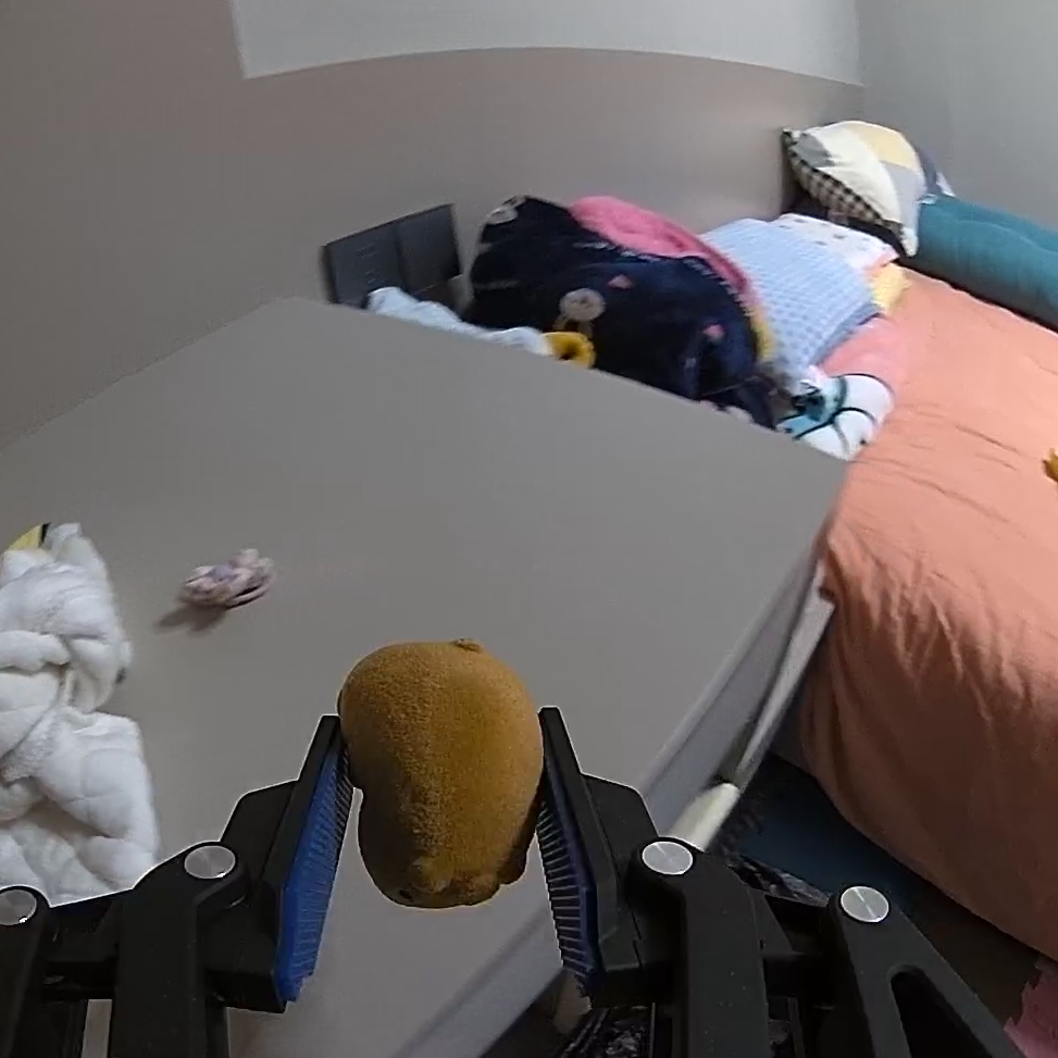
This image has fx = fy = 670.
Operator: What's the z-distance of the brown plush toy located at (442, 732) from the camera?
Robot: 98 mm
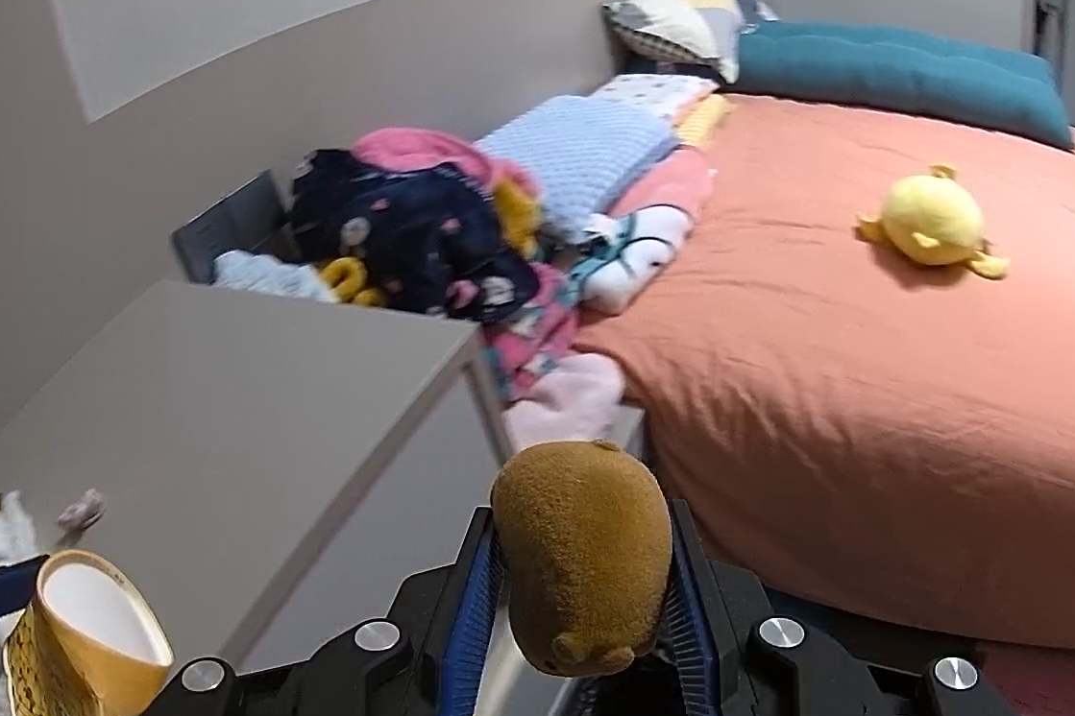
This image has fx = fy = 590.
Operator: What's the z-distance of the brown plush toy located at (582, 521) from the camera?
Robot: 100 mm
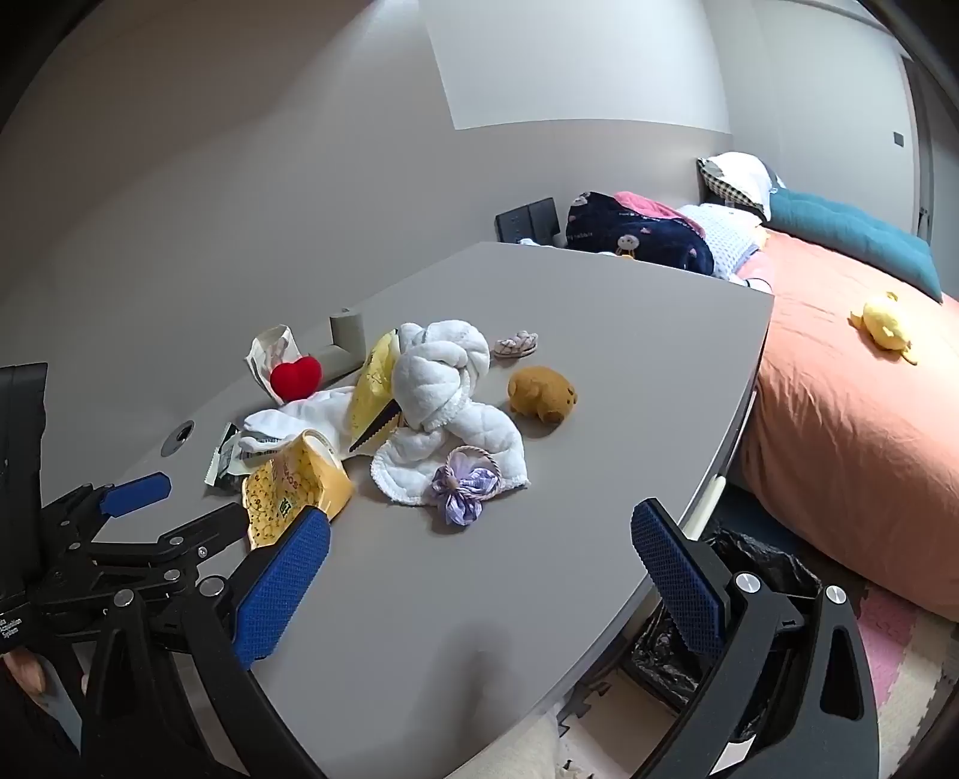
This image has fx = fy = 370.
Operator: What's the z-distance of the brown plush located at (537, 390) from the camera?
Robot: 239 mm
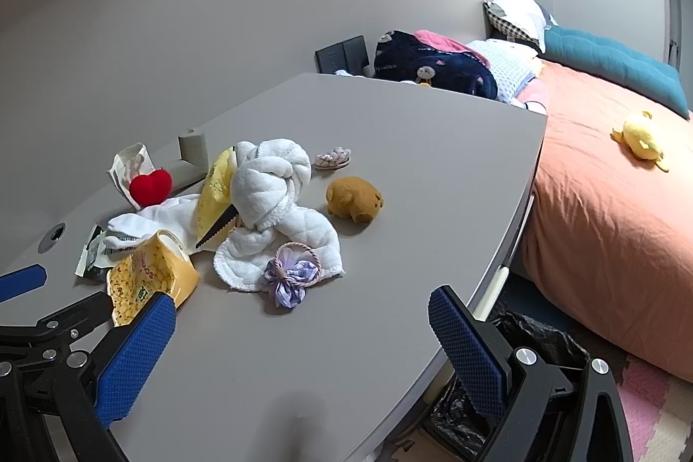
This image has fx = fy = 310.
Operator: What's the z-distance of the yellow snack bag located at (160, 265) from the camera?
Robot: 205 mm
